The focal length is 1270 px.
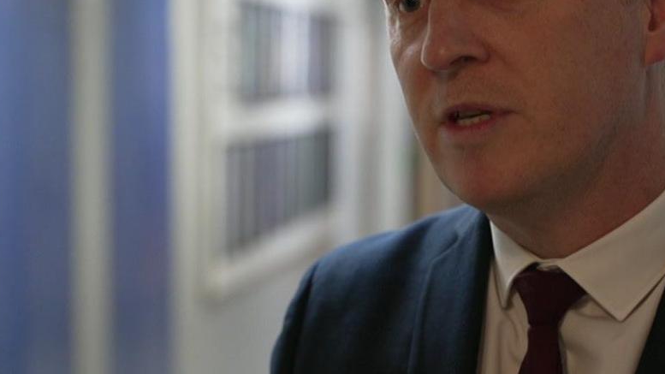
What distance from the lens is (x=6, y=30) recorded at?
11.3 feet

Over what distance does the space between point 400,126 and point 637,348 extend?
8.45 meters

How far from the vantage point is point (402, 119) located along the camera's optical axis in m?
9.65

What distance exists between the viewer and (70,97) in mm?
3929

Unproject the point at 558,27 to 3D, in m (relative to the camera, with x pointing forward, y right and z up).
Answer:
(1.12, 0.20, 0.14)

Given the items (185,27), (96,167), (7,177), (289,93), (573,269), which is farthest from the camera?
(289,93)

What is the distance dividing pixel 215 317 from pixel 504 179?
14.3 feet

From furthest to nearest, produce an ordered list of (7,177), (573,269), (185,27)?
1. (185,27)
2. (7,177)
3. (573,269)

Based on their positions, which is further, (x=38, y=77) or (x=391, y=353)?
(x=38, y=77)

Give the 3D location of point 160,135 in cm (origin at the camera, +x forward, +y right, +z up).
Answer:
(472, -63, 19)

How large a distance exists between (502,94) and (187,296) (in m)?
3.99

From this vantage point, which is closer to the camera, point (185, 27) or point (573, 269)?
point (573, 269)

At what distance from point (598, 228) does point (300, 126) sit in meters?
5.84

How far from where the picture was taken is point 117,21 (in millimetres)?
4269

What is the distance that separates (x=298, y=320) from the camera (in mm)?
1373

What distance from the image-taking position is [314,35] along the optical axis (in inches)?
289

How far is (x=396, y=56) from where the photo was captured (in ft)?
3.94

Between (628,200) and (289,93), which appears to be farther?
(289,93)

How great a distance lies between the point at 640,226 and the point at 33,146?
2.73 metres

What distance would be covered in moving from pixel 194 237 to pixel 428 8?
3989 mm

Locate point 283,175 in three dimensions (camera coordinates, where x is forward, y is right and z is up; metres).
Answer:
(6.59, -0.25, 0.06)

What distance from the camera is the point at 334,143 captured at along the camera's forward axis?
7913 mm

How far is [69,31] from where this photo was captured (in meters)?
3.90
